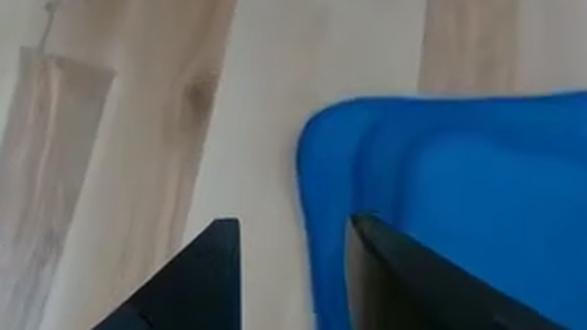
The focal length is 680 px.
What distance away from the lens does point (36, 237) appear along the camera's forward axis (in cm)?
25.2

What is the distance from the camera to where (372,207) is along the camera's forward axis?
0.908 feet

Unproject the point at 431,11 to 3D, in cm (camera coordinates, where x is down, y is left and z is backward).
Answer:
(-7.3, -6.5, -32.6)

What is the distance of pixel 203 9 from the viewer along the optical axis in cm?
29.9

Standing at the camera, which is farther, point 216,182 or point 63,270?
point 216,182

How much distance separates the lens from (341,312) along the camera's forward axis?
10.38 inches

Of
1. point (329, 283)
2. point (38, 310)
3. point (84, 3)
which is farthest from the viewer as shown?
point (84, 3)

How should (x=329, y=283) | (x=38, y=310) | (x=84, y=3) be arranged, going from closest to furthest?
1. (x=38, y=310)
2. (x=329, y=283)
3. (x=84, y=3)

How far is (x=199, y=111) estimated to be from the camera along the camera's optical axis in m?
0.283

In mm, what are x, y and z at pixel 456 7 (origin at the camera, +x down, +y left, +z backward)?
(-76, -77, -330)

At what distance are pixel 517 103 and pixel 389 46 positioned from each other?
62 mm

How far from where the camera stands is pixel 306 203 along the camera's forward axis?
0.276 meters

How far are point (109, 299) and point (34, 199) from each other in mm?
49

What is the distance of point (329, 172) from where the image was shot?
0.922 feet

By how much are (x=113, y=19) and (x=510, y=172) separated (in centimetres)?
18.1

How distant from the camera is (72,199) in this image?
259 mm

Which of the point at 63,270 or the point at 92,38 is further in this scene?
the point at 92,38

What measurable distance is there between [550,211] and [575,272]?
1.01 inches

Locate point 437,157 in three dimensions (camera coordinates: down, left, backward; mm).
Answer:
(-3, -59, -287)

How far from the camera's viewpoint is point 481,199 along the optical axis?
0.285 meters

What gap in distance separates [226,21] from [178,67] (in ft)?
0.106

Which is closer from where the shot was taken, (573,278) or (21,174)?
(21,174)

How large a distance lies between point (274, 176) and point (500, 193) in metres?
0.093
